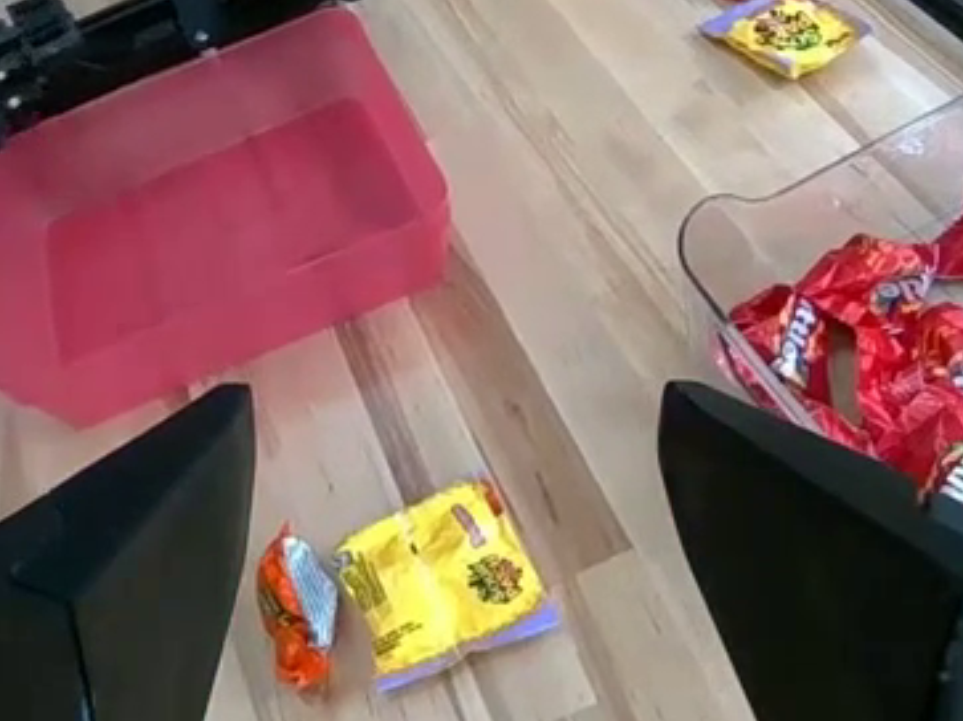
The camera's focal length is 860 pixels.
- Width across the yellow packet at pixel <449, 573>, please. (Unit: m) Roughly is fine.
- That'd be about 0.08 m.
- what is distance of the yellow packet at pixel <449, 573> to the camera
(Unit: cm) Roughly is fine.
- The camera is 38 cm from the yellow packet at pixel <449, 573>.
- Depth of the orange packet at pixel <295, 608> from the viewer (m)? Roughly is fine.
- Somewhere near 0.38 m.
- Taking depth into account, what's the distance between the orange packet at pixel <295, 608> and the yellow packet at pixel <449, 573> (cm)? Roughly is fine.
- Roughly 7 cm in a straight line.
